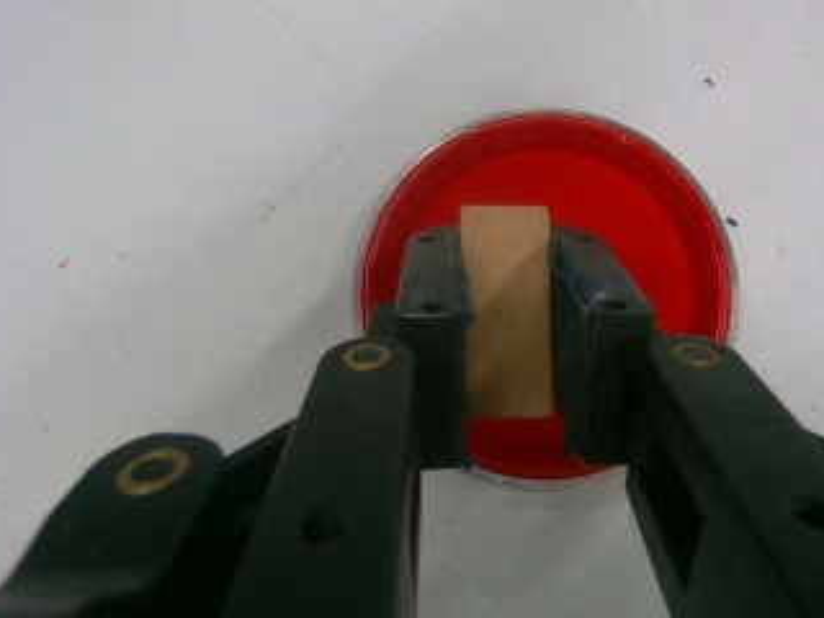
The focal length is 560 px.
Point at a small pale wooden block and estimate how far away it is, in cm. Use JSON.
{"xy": [503, 230], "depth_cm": 10.0}
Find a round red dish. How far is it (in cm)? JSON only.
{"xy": [565, 160], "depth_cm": 11.9}
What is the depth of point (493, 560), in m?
0.126
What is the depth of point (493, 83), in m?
0.134
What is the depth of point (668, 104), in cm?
13.1
